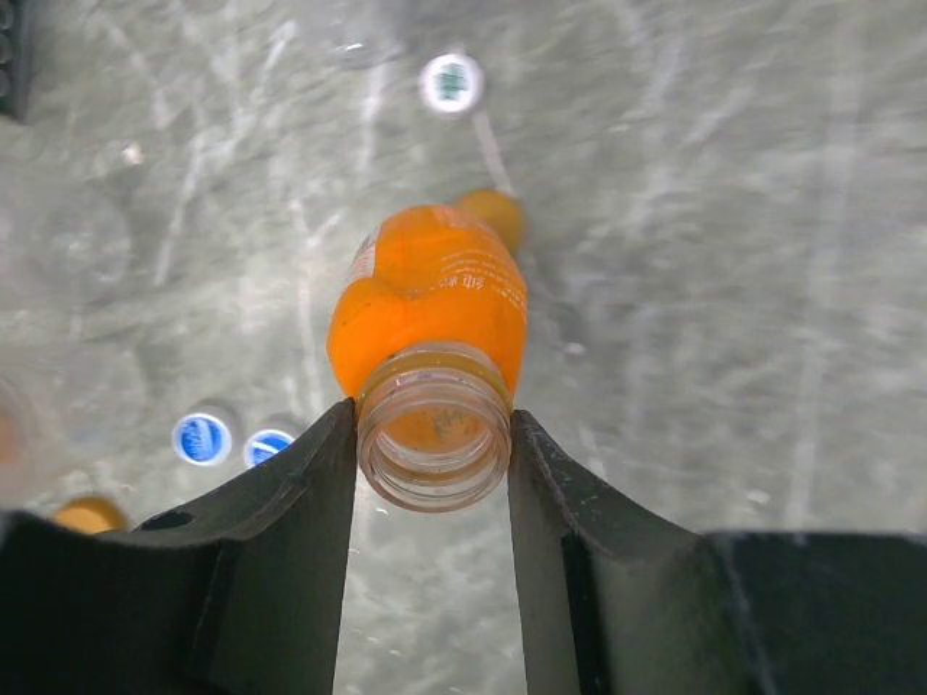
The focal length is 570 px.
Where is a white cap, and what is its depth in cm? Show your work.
Location: (452, 78)
Opposite edges: (451, 54), (451, 113)
Apparent size = 113 - 54 = 59 px
Real size ≈ 3.0 cm
Depth = focal length · real size / apparent size = 570 · 3.0 / 59 = 29.0 cm
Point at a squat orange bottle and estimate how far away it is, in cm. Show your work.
Location: (429, 322)
Opposite edges: (328, 351), (522, 351)
Apparent size = 522 - 328 = 194 px
Real size ≈ 5.4 cm
Depth = focal length · real size / apparent size = 570 · 5.4 / 194 = 15.9 cm
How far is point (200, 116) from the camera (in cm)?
29.5
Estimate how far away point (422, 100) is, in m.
0.298
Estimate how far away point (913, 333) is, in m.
0.324
